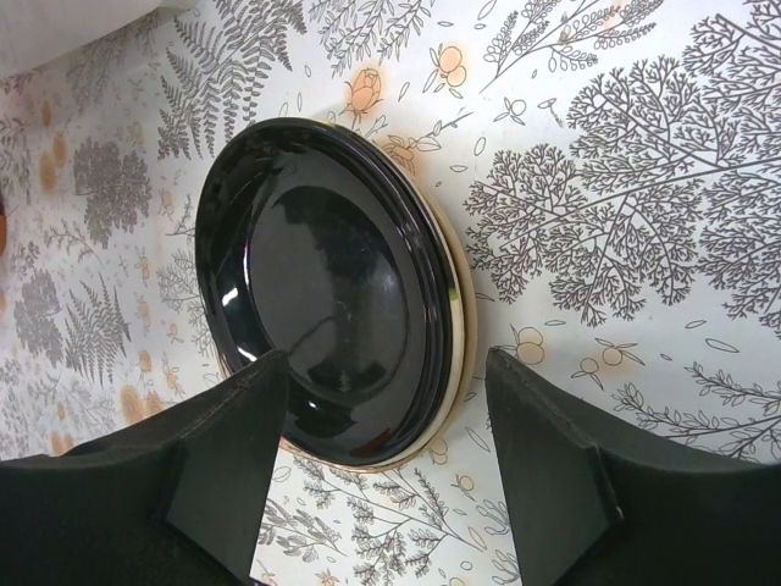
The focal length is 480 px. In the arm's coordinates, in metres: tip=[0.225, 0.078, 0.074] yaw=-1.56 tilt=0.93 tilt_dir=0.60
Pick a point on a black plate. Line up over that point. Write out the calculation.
Black plate: at (323, 267)
Where the gripper would land: (430, 344)
Offset right in the image: about -0.061 m
Offset up in the image: about 0.024 m
Image right, in the arm's axes = (cos(yaw), sin(yaw)) = (cos(-1.56), sin(-1.56)) = (0.011, -1.000)
Image up, in the arm's axes = (-sin(yaw), cos(yaw)) = (1.000, 0.011)
Move = offset right * image right + offset up * image up = -0.061 * (0.011, -1.000) + 0.024 * (1.000, 0.011) = (0.023, 0.061) m
New position = tip + move = (0.225, 0.078) + (0.023, 0.061) = (0.248, 0.139) m
Distance to move = sqrt(0.023^2 + 0.061^2) = 0.065 m
Lined up already (within 0.02 m)? 0.065 >= 0.02, so no
